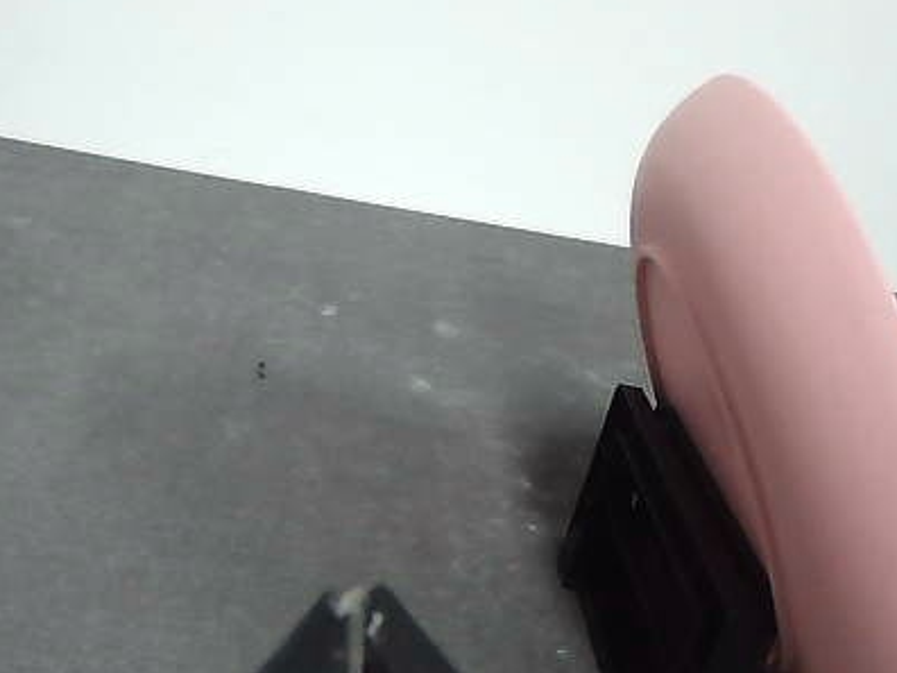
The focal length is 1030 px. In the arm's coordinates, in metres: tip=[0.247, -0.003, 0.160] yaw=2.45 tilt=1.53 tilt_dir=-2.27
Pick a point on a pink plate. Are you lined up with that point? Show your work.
Pink plate: at (816, 445)
Spot straight below the gripper: below the image
Gap right in the image ≈ 0.094 m
Gap up in the image ≈ 0.086 m
Image right, in the arm's axes = (cos(yaw), sin(yaw)) = (cos(2.45), sin(2.45)) = (-0.770, 0.638)
Image up, in the arm's axes = (-sin(yaw), cos(yaw)) = (-0.638, -0.770)
Move = gap right * image right + gap up * image up = 0.094 * (-0.770, 0.638) + 0.086 * (-0.638, -0.770) = (-0.127, -0.006) m
New position = tip + move = (0.247, -0.003) + (-0.127, -0.006) = (0.120, -0.009) m
Distance to move = sqrt((-0.127)^2 + (-0.006)^2) = 0.127 m
Lined up (within 0.02 m)? 0.127 >= 0.02, so no
